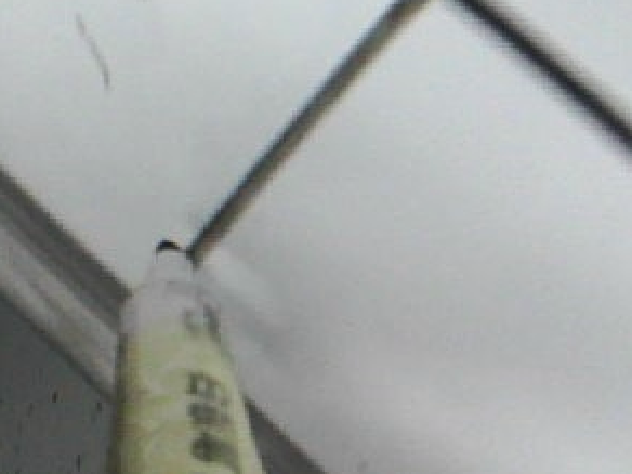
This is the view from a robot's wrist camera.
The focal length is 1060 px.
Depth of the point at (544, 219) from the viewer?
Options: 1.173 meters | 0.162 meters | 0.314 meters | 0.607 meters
0.162 meters

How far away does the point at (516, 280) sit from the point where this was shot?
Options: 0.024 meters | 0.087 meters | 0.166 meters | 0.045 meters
0.166 meters

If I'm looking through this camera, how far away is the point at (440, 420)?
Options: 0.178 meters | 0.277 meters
0.178 meters

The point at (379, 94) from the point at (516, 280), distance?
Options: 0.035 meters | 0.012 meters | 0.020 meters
0.035 meters

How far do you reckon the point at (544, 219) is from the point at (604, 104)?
0.018 meters

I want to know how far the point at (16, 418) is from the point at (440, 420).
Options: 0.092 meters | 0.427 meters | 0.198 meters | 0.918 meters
0.918 meters

